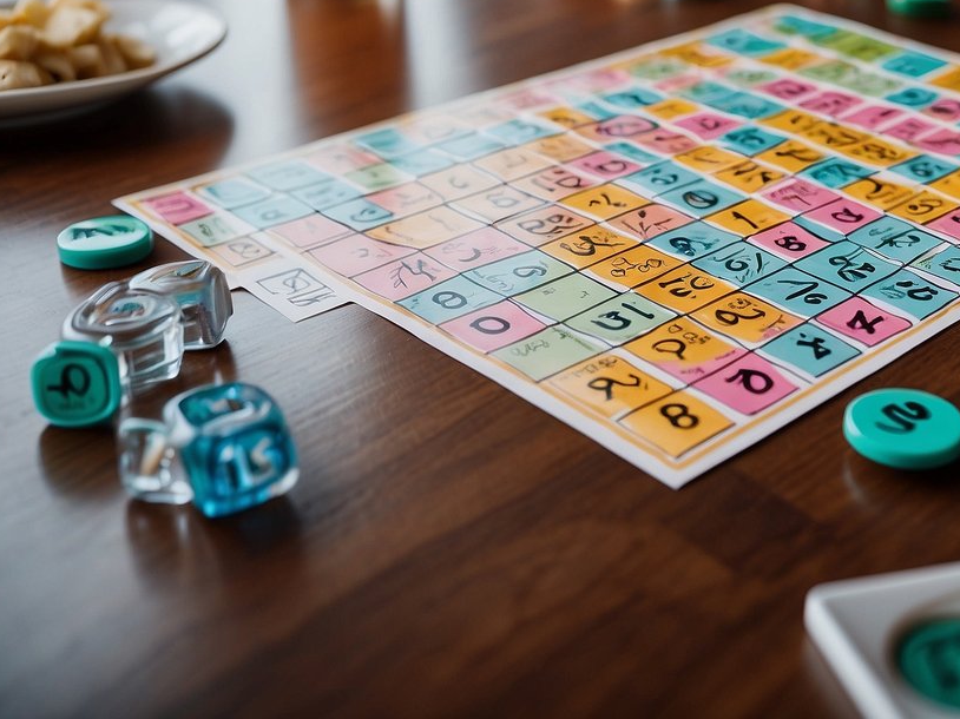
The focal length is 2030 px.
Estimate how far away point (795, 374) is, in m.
0.51
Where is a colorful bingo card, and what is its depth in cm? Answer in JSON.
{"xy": [691, 221], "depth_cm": 58.8}
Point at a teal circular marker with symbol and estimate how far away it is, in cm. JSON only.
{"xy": [905, 429], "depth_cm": 47.5}
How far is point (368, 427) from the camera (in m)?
0.48
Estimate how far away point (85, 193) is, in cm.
60.5
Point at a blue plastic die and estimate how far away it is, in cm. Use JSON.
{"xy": [232, 446], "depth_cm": 44.5}
